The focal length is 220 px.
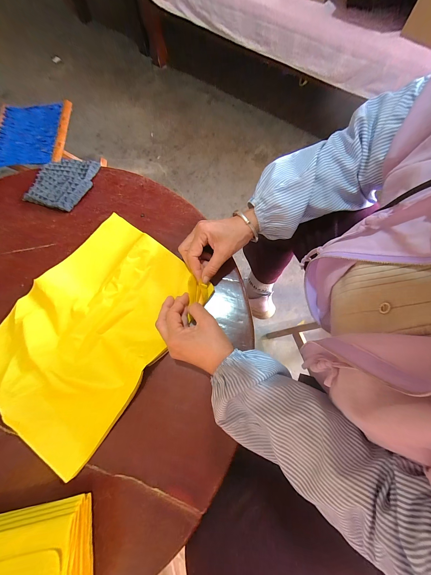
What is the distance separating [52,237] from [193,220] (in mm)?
284

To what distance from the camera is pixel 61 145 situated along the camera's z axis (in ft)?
2.592

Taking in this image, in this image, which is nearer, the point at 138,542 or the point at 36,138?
the point at 138,542

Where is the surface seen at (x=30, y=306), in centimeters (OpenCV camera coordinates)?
(-31.2, 3.1, 36.7)

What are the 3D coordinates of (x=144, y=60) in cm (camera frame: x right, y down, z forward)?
(-45.1, -144.0, 138.2)

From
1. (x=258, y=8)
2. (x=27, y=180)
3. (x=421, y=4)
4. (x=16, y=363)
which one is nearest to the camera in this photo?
(x=16, y=363)

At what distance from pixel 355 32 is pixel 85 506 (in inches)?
55.37

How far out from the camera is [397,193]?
23.1cm

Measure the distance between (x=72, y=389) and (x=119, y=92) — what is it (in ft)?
5.330

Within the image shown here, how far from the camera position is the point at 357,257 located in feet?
0.767

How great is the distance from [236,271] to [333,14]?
3.507 feet

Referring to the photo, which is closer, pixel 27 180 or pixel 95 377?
pixel 95 377

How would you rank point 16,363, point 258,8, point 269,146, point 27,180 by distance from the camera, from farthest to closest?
point 269,146 → point 258,8 → point 27,180 → point 16,363

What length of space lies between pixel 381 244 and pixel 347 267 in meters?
0.040

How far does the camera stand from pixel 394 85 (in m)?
0.779

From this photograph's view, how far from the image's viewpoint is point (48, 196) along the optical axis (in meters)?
0.441

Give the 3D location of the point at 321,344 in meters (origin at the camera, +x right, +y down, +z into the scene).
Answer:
(0.118, 0.063, 0.241)

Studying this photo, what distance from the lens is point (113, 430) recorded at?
0.325m

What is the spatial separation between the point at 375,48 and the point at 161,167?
36.77 inches

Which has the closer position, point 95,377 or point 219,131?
point 95,377

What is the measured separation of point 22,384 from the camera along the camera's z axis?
1.058 ft

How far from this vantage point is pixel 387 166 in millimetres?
270

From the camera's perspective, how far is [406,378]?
15.9 cm
